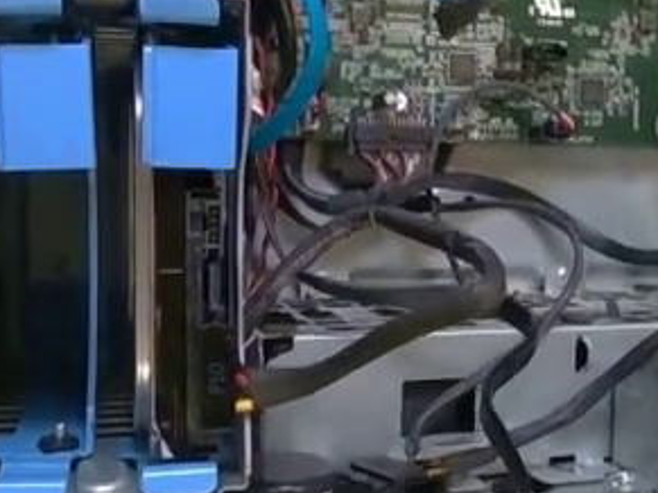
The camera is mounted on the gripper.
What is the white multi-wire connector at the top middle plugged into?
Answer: The green circuit board
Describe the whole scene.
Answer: This is a close view inside an opened piece of electronics, likely a computer. Blue plastic brackets hold dark parts on the left, and part of a green circuit board shows at the top right. Dark cables loop across a grey metal chassis in the middle and lower right.
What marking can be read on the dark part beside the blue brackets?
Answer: It is marked with what looks like "P10", printed sideways.
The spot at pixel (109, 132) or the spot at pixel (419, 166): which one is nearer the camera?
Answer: spot at pixel (109, 132)
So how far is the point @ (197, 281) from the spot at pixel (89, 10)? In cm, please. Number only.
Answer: 6.4
